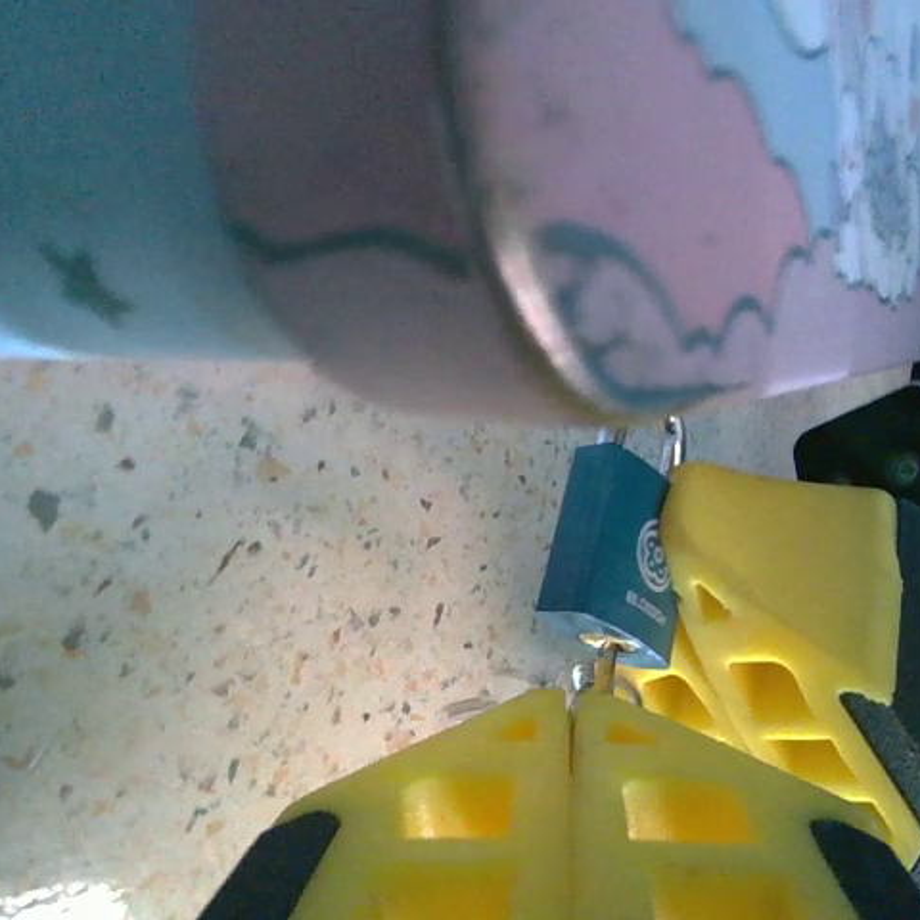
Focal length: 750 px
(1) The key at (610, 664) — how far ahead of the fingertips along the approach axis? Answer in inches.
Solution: That'd be 0.6in.
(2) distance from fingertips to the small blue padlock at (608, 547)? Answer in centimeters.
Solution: Looks like 2.6cm.
